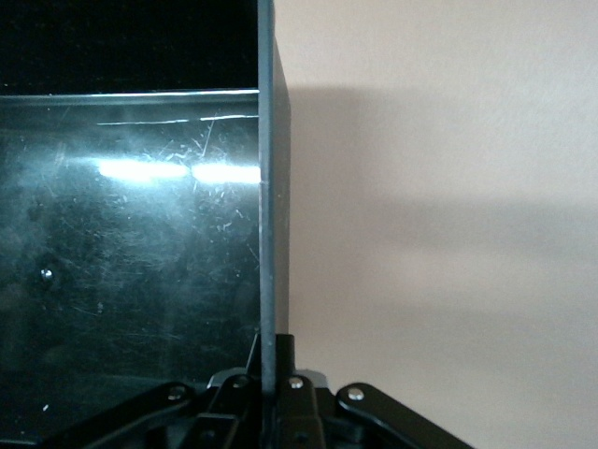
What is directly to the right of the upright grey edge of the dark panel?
A plain beige surface

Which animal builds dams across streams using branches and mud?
A beaver

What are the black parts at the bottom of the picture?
Gripper fingers

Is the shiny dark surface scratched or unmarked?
Scratched

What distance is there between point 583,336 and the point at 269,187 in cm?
Approx. 24.5 cm

